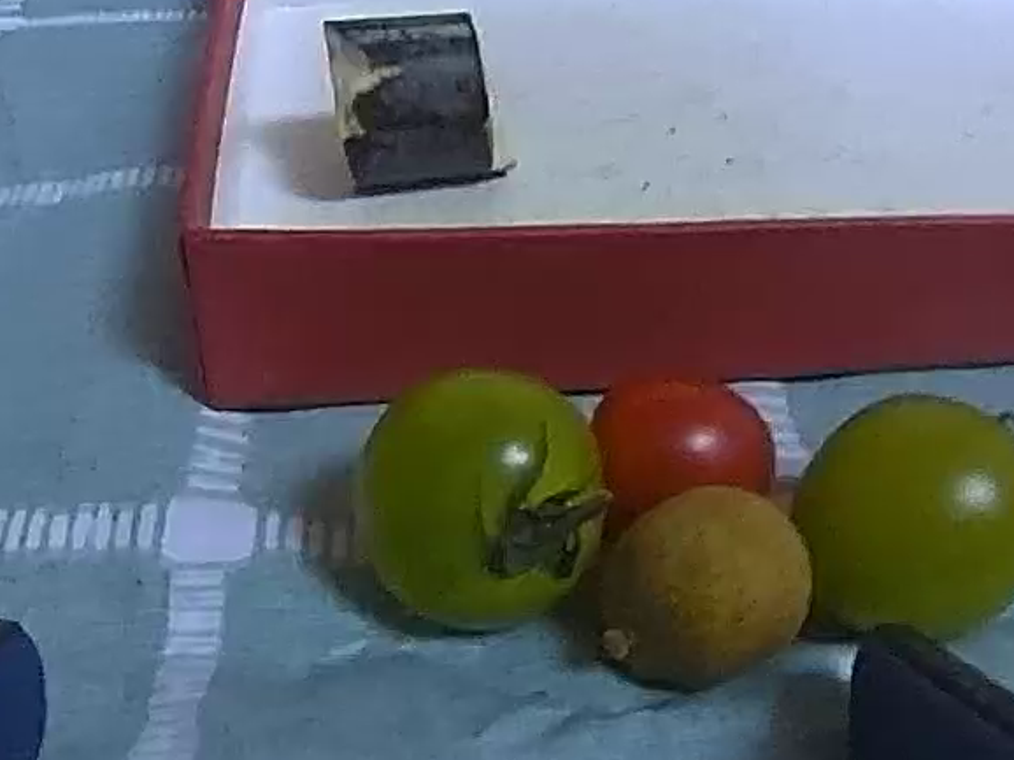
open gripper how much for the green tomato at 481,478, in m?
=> 0.031 m
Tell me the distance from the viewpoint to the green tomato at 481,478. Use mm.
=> 161 mm
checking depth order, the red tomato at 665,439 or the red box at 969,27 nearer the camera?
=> the red tomato
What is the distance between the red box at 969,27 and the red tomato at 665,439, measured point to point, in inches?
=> 9.1 in
